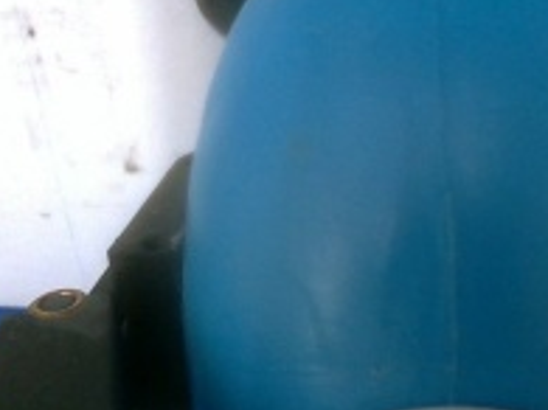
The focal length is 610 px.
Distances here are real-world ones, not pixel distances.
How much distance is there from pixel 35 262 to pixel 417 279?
316mm

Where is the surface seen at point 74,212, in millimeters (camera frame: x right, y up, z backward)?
(-101, -3, -326)

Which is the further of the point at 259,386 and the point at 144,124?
the point at 144,124

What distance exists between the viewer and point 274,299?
68 mm

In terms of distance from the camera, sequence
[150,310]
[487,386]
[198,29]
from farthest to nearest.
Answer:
[198,29] → [150,310] → [487,386]

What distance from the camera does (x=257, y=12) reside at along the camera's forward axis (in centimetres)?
8.0

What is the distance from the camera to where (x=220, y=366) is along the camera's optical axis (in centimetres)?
7.2

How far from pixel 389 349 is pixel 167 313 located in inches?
1.26

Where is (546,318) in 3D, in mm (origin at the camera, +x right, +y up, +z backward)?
(29, -12, -62)

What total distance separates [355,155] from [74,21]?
0.817ft

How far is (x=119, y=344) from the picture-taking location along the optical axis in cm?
7.3

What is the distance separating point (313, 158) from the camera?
68mm

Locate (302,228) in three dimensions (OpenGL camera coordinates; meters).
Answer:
(0.003, -0.003, -0.068)

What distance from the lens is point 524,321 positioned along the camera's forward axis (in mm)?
62

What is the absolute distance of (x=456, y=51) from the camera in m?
0.066

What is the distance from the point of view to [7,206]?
333 mm

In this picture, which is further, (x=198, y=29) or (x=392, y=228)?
(x=198, y=29)

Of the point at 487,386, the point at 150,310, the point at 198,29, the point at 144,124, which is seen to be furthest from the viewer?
the point at 144,124

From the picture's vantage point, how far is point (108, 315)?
0.076 meters

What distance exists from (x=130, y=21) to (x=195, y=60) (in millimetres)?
33

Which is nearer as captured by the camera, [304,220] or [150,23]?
[304,220]

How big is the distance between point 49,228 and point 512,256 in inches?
12.06
